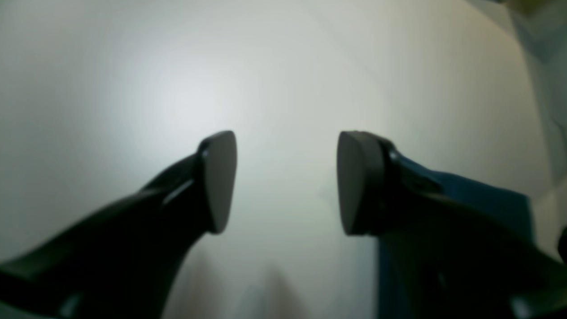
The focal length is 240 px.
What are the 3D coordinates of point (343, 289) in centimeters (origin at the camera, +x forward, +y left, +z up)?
(20.7, -5.2, -11.3)

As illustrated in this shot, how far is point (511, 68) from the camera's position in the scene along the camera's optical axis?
45.1 centimetres

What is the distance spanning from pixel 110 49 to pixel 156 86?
5.2cm

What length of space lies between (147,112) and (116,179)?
6.0cm

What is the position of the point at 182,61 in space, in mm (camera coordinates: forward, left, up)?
(236, 96, 94)

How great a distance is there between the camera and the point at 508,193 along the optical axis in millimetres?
320

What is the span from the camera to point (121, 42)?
0.734 ft

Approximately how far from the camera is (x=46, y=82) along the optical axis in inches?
7.54

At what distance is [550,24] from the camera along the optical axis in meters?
0.58

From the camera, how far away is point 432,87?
348mm

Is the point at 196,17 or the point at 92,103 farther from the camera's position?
the point at 196,17

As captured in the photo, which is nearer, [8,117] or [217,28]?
[8,117]

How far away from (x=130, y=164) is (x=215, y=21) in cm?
17.6

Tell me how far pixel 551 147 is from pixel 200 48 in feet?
1.88

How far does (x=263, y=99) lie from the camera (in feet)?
0.82

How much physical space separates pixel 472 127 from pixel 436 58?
12.2 centimetres

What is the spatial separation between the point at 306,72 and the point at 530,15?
2.340 ft

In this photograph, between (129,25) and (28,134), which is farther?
(129,25)

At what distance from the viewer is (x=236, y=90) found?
0.24 metres

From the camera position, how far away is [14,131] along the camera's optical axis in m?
0.17

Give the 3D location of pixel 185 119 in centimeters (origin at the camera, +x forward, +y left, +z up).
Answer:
(21.6, 8.5, 3.5)
